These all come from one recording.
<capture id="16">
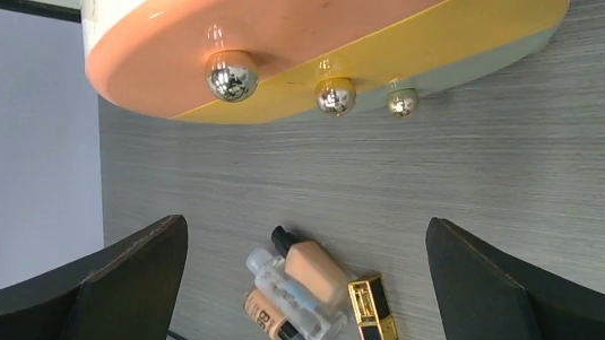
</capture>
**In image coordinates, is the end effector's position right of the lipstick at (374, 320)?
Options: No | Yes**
No

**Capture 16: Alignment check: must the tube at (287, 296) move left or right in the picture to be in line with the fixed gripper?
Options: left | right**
right

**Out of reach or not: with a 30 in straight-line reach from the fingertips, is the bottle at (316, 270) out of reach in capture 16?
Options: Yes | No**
No

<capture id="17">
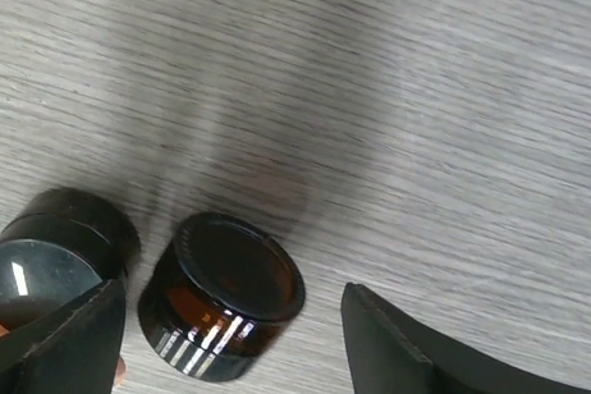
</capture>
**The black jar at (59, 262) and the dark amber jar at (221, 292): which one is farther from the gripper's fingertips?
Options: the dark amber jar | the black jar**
the black jar

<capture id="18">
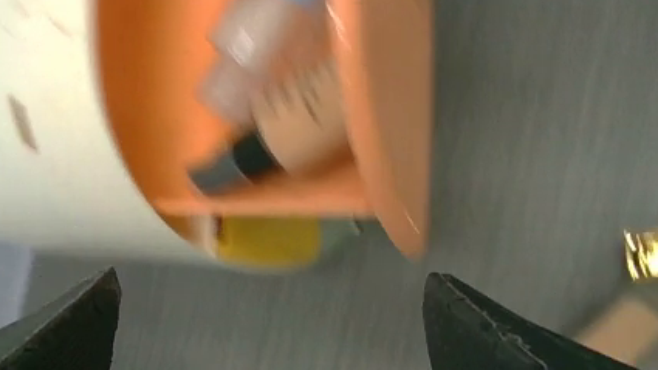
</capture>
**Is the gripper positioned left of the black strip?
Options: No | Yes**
No

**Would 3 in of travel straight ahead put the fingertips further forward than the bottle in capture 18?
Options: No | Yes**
No

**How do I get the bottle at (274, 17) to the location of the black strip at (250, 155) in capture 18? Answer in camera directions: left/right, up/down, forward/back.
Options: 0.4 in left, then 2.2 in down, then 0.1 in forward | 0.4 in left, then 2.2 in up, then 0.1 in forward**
0.4 in left, then 2.2 in down, then 0.1 in forward

